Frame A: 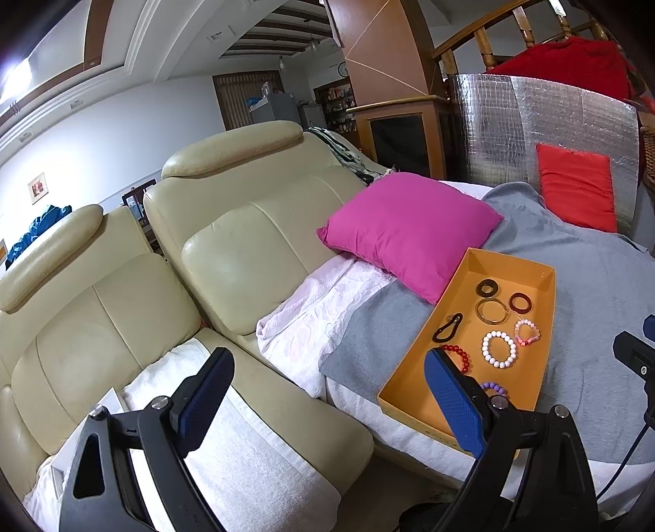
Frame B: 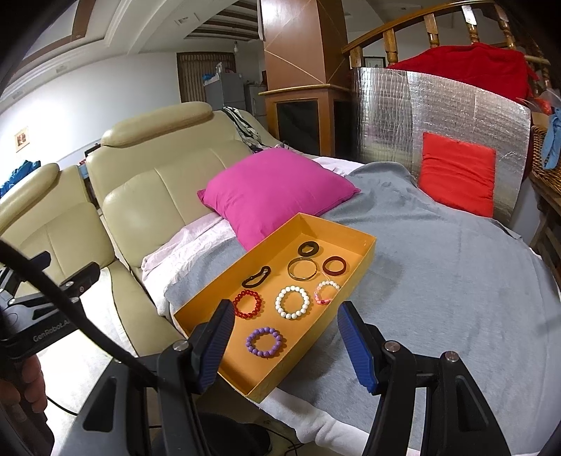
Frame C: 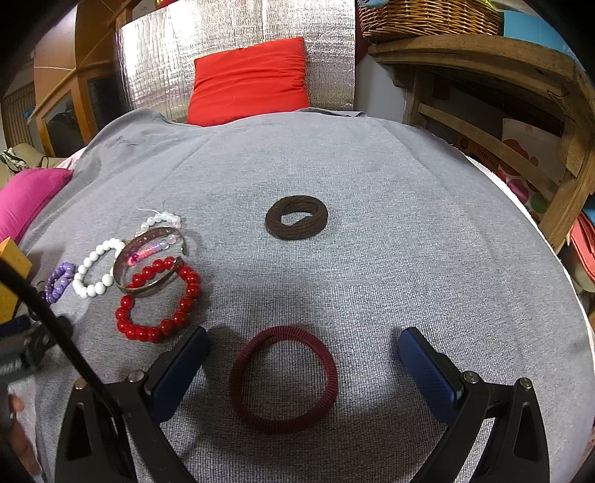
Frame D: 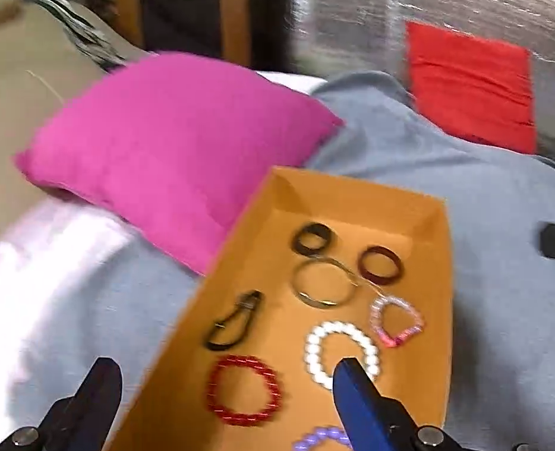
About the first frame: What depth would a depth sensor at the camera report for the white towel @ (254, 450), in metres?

Somewhere near 0.295m.

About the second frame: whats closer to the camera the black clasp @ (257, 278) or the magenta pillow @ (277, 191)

It looks like the black clasp is nearer.

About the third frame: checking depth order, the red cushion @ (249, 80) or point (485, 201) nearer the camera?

Point (485, 201), by the look of it.

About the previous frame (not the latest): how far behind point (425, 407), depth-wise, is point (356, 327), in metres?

Around 0.033m deeper.

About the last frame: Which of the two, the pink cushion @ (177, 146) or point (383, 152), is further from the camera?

That would be point (383, 152).

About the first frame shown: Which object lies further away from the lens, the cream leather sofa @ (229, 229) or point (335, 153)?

Point (335, 153) is the farther one.

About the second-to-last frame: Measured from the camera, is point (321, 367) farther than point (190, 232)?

no

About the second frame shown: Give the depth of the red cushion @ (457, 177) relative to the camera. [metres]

It's about 0.693m away.

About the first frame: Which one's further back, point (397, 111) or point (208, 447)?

Farther: point (397, 111)

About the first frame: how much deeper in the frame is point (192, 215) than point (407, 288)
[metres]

0.093m more distance.

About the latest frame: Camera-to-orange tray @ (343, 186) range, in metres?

Somewhere near 0.408m.

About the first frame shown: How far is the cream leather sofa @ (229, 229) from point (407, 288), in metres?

roughly 0.446m

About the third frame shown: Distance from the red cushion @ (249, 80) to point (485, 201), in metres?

My estimate is 0.725m.

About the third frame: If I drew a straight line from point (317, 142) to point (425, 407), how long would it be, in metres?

Close to 0.323m.

